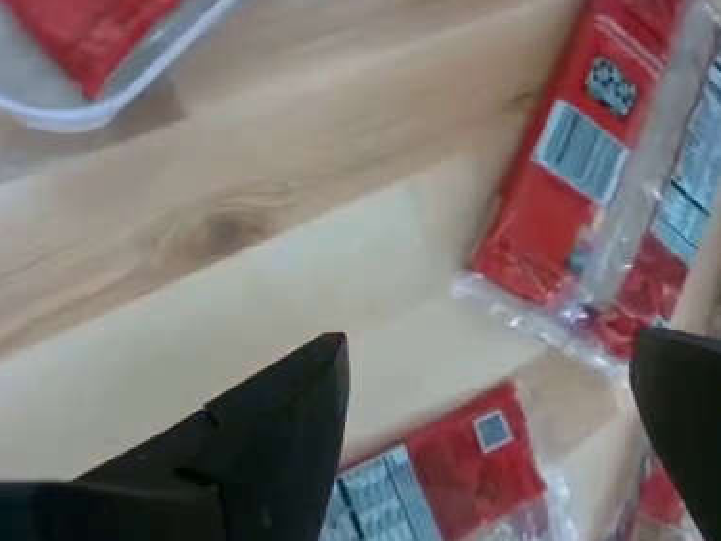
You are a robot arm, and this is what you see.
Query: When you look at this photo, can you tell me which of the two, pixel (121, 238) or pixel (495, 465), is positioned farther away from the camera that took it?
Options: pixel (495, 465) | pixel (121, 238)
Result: pixel (495, 465)
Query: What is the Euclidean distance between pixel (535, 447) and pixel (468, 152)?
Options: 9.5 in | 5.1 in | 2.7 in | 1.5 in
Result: 5.1 in
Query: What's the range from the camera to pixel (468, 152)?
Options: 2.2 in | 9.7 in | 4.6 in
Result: 9.7 in
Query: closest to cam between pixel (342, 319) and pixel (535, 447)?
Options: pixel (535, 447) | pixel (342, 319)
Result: pixel (342, 319)
